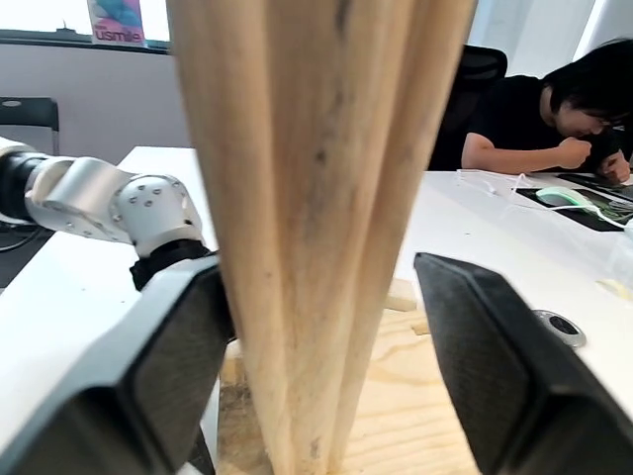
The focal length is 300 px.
Which has the larger distance to the camera, point [609, 297] or point [376, 256]?
1) point [609, 297] 2) point [376, 256]
1
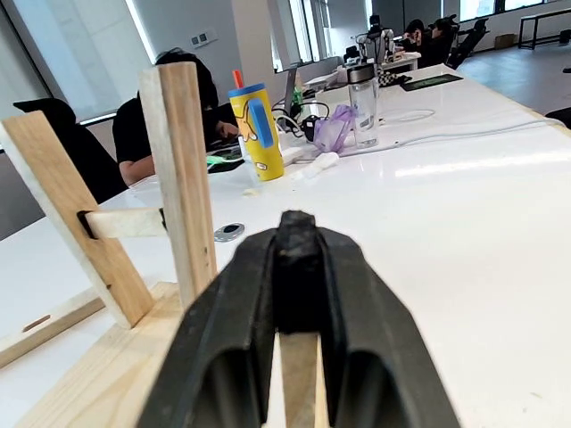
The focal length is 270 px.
Which has the larger distance to the camera, point [103, 409] or point [13, 270]?
1) point [13, 270] 2) point [103, 409]
1
